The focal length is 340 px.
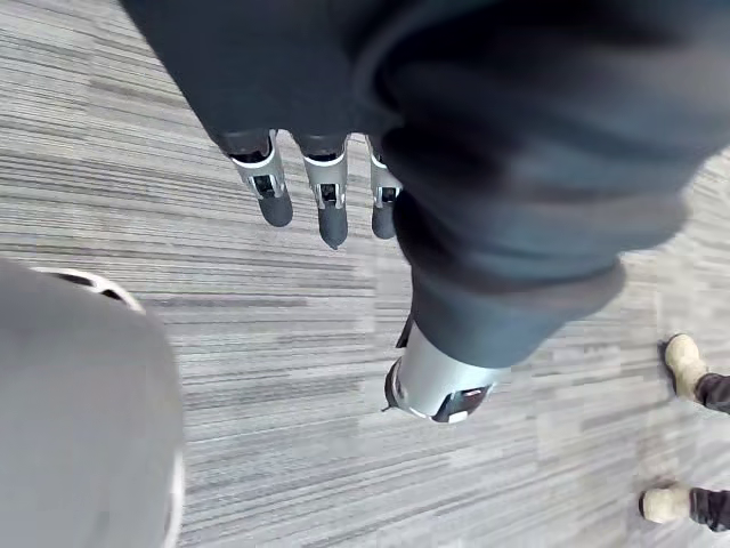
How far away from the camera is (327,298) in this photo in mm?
630

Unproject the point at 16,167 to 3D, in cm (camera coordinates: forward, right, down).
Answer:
(44.9, -47.3, -15.7)

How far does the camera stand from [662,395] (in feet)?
3.690

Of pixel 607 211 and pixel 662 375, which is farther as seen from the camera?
pixel 662 375

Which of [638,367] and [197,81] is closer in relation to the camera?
[197,81]

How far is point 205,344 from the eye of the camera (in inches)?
21.11

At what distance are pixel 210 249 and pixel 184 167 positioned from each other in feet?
0.435

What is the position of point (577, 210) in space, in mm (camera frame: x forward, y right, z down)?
(62, 37, -14)

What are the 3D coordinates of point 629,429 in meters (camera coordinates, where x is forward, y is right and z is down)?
(1.027, 0.754, 0.425)

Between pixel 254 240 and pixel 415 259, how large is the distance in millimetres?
541

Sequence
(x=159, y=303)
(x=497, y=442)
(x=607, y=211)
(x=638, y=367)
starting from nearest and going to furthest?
(x=607, y=211) → (x=159, y=303) → (x=497, y=442) → (x=638, y=367)

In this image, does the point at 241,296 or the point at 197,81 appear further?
the point at 241,296

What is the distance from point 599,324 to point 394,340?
26.59 inches

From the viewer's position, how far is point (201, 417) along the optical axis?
0.527 meters

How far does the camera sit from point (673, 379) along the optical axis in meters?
1.162

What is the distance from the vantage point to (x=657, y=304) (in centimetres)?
114.3

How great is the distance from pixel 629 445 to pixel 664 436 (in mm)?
210

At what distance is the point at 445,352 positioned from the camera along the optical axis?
0.114 m

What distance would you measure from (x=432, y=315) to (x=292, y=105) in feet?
0.217

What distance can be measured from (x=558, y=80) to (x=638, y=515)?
1.430 m

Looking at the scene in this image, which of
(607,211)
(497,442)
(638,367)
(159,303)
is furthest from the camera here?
(638,367)

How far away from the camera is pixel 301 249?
614 millimetres

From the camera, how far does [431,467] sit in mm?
708
